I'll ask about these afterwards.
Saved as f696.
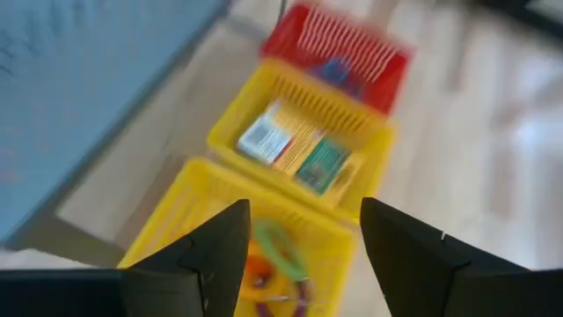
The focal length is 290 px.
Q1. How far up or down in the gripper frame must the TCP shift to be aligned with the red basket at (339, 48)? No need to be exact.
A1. 7 centimeters up

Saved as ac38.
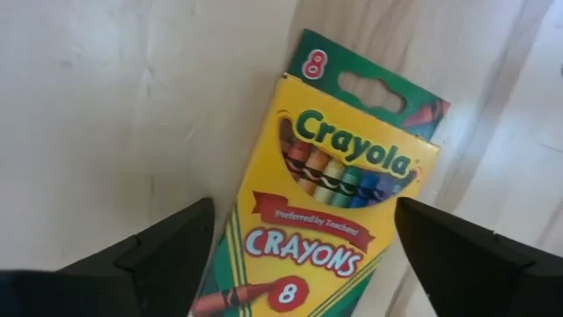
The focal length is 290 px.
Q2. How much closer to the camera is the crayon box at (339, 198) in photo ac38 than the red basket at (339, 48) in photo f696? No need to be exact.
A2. 25 centimeters

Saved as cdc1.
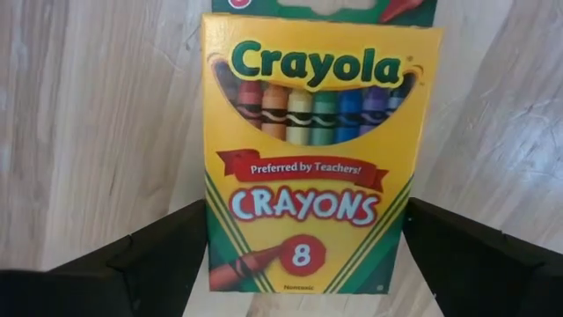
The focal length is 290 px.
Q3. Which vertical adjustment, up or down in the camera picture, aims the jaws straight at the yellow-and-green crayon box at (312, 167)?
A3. Up

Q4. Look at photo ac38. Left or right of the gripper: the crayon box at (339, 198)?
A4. Right

